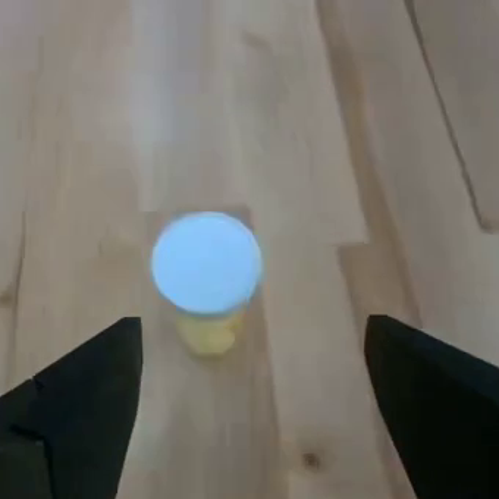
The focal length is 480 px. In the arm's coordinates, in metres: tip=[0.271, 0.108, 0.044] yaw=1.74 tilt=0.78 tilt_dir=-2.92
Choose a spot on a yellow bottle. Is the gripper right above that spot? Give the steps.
Yellow bottle: at (206, 275)
Spot straight below the gripper: (261, 384)
Gap right in the picture ~ -0.014 m
Gap up in the picture ~ 0.015 m
Picture right, in the arm's axes = (cos(yaw), sin(yaw)) = (cos(1.74), sin(1.74)) = (-0.168, 0.986)
Picture up, in the arm's axes = (-sin(yaw), cos(yaw)) = (-0.986, -0.168)
Move = gap right * picture right + gap up * picture up = -0.014 * (-0.168, 0.986) + 0.015 * (-0.986, -0.168) = (-0.012, -0.016) m
New position = tip + move = (0.271, 0.108) + (-0.012, -0.016) = (0.259, 0.092) m
Length of the move = sqrt((-0.012)**2 + (-0.016)**2) = 0.02000 m
Lined up (within 0.02 m)? 0.02000 >= 0.02, so no
